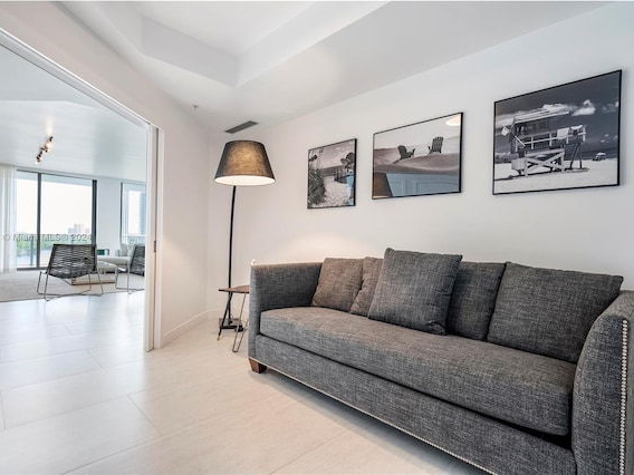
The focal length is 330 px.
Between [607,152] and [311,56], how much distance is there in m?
1.85

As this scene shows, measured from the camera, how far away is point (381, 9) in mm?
1857

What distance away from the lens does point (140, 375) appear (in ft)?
7.68

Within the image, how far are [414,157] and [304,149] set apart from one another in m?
1.24

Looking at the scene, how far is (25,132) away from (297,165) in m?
4.43

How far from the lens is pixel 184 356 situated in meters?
2.76

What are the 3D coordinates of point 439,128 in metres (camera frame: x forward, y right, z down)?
(2.44, 0.88, -0.79)

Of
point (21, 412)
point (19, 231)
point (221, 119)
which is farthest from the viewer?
point (19, 231)

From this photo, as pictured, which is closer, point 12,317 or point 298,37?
point 298,37

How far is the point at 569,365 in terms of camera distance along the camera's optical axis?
145 cm

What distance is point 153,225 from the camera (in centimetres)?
300

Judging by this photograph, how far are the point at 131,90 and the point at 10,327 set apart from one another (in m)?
2.84

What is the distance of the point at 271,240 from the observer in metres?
3.69

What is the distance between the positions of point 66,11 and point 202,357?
2529mm

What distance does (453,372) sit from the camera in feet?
4.69

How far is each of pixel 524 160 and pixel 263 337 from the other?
2071 millimetres

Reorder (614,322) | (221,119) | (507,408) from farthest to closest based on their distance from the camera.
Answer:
(221,119) > (507,408) > (614,322)

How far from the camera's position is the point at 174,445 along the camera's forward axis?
1542 mm

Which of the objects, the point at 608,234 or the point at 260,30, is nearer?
the point at 608,234

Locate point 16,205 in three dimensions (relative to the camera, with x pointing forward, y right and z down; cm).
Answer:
(616, -577, -61)

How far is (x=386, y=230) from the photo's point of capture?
274 cm

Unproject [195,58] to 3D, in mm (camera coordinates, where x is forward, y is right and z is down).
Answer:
(2574, -955, -1409)

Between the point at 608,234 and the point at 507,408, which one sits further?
the point at 608,234
